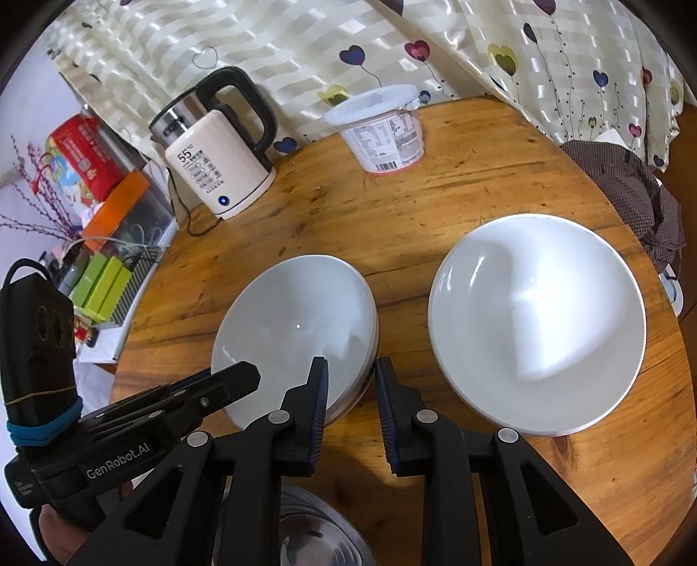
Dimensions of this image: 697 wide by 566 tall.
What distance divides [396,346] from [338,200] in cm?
20.3

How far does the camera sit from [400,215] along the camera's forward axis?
0.250m

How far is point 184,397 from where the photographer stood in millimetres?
105

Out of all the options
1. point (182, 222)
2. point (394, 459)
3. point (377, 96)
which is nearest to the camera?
point (394, 459)

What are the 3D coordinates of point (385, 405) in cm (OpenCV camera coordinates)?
(1.3, 3.8, 8.7)

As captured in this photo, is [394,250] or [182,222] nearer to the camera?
[394,250]

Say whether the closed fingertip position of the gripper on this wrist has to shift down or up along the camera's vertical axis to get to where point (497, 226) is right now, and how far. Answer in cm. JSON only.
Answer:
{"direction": "up", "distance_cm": 7.4}

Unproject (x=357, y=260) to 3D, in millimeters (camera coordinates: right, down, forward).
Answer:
(9, -32, 240)

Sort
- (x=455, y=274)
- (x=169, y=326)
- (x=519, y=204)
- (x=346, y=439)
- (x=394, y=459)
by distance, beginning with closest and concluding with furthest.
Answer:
(x=394, y=459), (x=455, y=274), (x=346, y=439), (x=519, y=204), (x=169, y=326)

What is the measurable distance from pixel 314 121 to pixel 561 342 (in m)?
0.532

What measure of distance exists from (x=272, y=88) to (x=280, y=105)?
39 millimetres

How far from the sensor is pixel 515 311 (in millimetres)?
132

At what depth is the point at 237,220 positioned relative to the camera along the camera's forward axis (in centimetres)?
41.2

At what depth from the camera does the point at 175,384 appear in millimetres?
144

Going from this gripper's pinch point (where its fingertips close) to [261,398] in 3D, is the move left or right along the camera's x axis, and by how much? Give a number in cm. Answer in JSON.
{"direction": "left", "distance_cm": 5.7}

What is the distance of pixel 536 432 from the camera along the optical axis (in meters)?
0.071

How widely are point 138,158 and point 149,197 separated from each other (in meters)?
0.133

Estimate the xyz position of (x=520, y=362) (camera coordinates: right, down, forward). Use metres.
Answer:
(0.096, 0.037, 0.123)

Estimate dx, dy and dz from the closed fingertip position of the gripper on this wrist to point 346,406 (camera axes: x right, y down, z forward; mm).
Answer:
(-2, 17, -7)

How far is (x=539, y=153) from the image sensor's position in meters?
0.218

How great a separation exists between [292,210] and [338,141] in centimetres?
19.8

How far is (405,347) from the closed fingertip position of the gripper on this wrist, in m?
0.061

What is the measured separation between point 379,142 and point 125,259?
26.30 inches

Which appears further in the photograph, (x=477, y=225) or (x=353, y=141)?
(x=353, y=141)

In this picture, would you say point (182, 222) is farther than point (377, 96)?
Yes

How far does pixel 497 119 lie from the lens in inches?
11.35

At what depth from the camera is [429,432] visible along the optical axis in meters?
0.070
